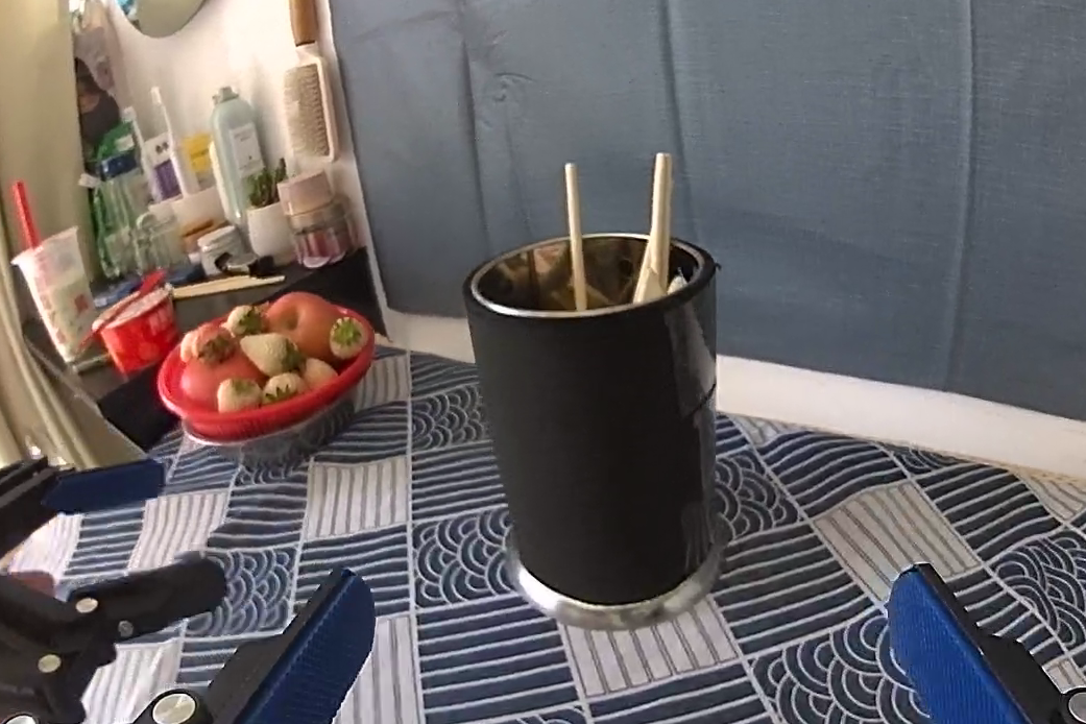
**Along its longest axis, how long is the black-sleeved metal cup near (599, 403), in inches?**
about 7.4 in

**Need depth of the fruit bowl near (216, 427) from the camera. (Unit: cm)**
about 38.0 cm

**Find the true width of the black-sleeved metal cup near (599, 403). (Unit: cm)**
about 9.5 cm

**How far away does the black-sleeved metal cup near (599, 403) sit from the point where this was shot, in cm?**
about 23.9 cm

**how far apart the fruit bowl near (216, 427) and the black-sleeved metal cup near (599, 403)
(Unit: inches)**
about 12.1 in

